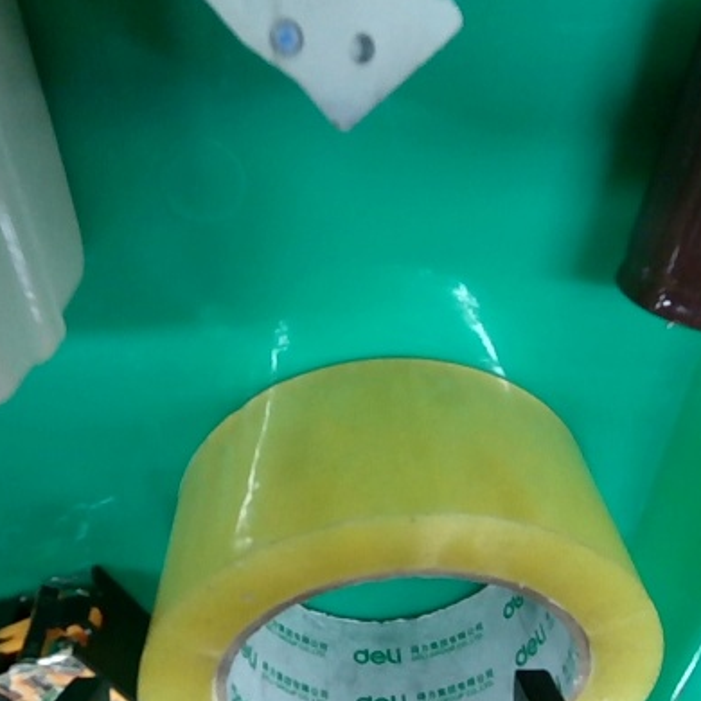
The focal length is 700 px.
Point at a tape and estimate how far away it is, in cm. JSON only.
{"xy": [376, 470], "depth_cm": 12.9}
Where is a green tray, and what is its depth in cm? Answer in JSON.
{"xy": [268, 245], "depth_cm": 13.6}
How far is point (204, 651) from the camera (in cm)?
13.6
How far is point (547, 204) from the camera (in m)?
0.134
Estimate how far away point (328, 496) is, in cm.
12.6
